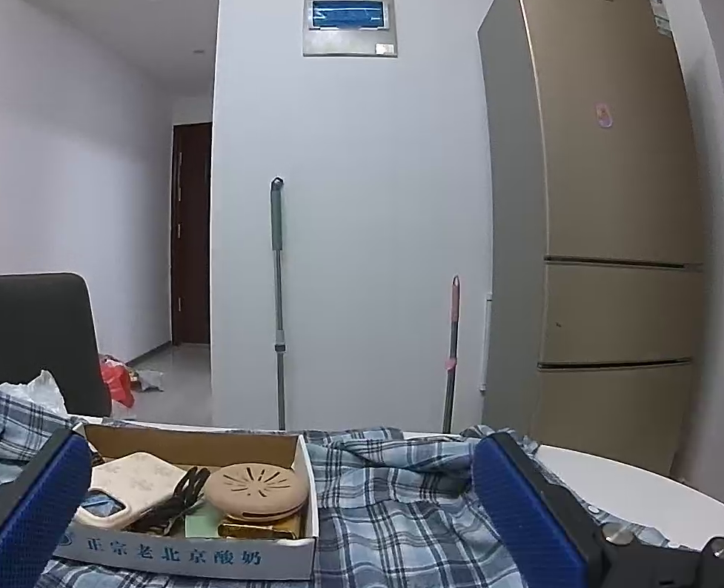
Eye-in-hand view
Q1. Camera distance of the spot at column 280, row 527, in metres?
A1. Roughly 0.297 metres.

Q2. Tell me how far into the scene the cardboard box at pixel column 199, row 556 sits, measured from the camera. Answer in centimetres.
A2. I'd say 25.6 centimetres.

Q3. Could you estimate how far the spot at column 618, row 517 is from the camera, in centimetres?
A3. It's roughly 35.1 centimetres from the lens.

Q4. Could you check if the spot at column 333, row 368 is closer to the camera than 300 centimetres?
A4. yes

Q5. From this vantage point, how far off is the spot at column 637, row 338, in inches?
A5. 39.8 inches from the camera.

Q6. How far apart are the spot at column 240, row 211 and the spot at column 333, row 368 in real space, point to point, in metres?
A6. I get 0.611 metres.

